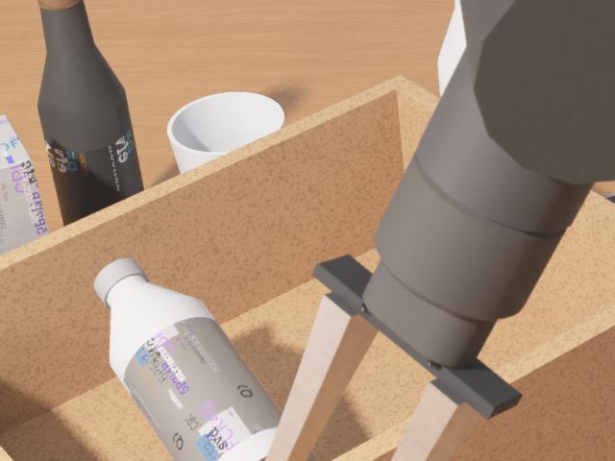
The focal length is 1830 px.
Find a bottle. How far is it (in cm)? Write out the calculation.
Pixel: (184, 371)
Opposite edges: (134, 400), (225, 334)
Size in pixels = √((225 − 134)² + (400 − 334)²) = 112 px
True size ≈ 6.3 cm
Distance = focal length × true size / size in pixels = 1830 × 6.3 / 112 = 102.9 cm
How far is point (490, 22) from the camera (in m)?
0.579
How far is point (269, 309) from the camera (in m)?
1.239
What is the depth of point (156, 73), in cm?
152.8
